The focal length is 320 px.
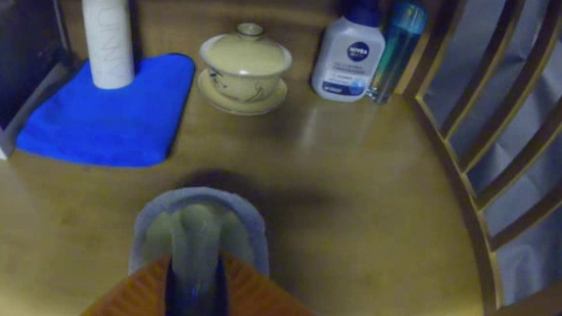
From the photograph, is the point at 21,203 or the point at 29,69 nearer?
the point at 21,203

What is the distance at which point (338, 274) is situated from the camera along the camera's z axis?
0.200 metres

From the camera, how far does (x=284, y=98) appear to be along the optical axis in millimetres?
304

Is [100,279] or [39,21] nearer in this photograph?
[100,279]

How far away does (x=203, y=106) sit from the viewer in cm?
28.9

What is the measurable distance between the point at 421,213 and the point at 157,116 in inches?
9.65

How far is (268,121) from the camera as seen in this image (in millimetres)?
292

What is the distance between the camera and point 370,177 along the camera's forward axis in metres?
0.269

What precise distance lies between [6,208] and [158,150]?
0.134 metres

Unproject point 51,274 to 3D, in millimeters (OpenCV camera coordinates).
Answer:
(-138, 92, 148)

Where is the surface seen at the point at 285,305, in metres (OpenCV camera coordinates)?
(0.005, 0.061, 0.102)

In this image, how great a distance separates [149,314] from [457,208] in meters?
0.275

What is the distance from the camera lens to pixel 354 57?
288mm

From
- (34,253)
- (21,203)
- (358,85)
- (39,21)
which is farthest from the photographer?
(358,85)

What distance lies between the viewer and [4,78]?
6.84 inches

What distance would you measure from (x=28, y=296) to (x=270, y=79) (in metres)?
0.263

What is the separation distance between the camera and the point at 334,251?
212 millimetres

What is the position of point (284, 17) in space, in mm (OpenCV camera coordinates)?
(10, -156, 280)

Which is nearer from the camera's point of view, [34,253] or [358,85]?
[34,253]

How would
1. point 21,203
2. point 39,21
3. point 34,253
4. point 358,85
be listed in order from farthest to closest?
point 358,85 > point 39,21 > point 21,203 > point 34,253

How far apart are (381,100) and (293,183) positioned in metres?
0.177

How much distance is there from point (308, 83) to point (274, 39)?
0.239 feet

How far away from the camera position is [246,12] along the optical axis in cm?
27.2
